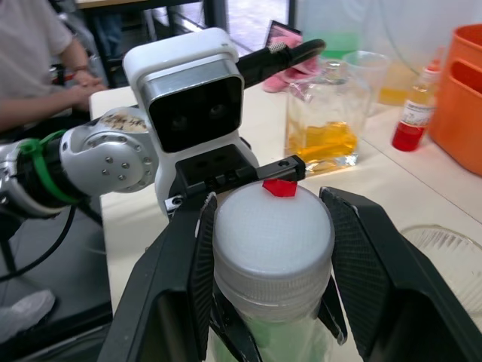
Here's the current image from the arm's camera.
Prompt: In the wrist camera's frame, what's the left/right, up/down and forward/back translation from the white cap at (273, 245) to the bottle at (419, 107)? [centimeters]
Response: Right: 23.6 centimeters, up: 11.6 centimeters, forward: 31.8 centimeters

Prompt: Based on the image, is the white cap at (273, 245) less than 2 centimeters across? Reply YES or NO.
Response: NO

